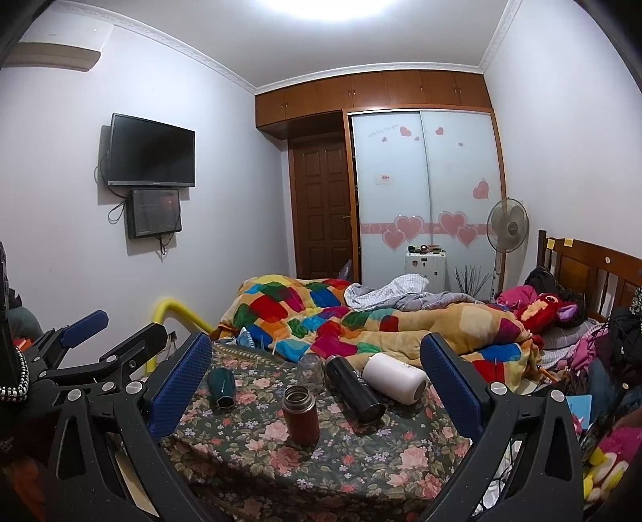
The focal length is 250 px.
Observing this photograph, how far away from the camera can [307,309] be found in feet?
4.020

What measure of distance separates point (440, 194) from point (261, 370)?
2.143m

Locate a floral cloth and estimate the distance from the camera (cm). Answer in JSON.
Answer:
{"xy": [360, 473], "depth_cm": 30.2}

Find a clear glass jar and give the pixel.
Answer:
(311, 370)

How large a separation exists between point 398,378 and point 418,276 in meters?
0.966

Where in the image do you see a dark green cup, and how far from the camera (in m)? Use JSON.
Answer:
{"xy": [222, 388], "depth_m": 0.486}

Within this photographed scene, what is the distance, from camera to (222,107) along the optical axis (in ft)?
6.054

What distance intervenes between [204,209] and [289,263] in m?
1.692

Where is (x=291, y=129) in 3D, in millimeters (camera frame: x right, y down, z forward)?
(-249, -1614, 2626)

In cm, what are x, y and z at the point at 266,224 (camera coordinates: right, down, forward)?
(-52.7, -46.8, 274.7)

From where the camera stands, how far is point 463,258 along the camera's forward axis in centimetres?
203.8

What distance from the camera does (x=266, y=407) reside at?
491 millimetres

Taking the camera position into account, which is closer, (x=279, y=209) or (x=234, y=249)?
(x=234, y=249)

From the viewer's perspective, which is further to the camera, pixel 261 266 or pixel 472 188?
pixel 261 266

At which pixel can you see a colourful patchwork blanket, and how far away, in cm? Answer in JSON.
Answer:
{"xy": [360, 321], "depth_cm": 102.9}

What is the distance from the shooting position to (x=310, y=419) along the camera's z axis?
0.364 metres

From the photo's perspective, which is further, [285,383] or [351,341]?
[351,341]

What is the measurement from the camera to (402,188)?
7.024 ft

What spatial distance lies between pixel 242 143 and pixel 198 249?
1.235 m

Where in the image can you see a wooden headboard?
(593, 274)

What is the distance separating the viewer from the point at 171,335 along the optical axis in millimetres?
1460

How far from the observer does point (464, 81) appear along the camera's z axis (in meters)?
1.616

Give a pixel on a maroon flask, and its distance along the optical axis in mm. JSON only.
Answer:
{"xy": [301, 414], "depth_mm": 353}
